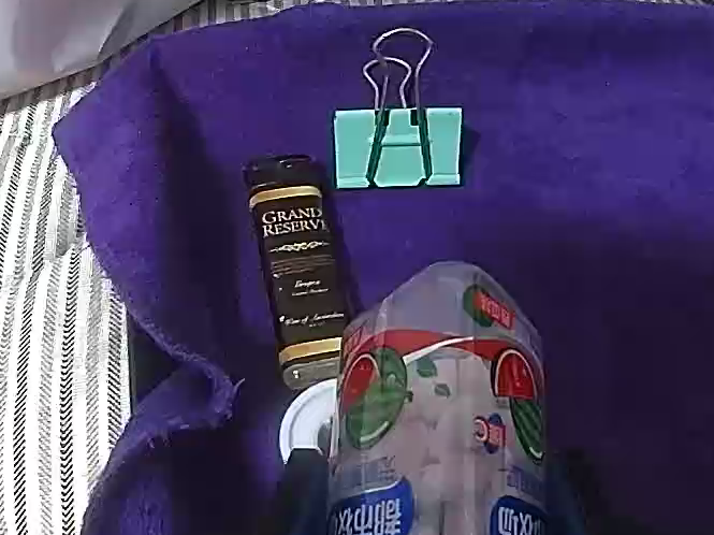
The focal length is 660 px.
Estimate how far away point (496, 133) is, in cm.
24.0
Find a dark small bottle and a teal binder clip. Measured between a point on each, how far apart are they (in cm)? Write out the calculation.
Dark small bottle: pixel (297, 285), depth ≈ 18.5 cm
Teal binder clip: pixel (399, 147), depth ≈ 21.2 cm
Gap across the image ≈ 5.3 cm
Depth gap = 21.2 - 18.5 = 2.7 cm
Straight-line distance = √(gap across the image² + depth gap²) = √(5.3² + 2.7²) = 5.9 cm
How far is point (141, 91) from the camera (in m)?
0.192
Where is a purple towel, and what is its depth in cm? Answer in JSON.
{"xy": [609, 220], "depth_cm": 22.4}
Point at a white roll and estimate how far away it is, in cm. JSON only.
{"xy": [303, 430], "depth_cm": 14.2}
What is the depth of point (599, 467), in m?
0.174
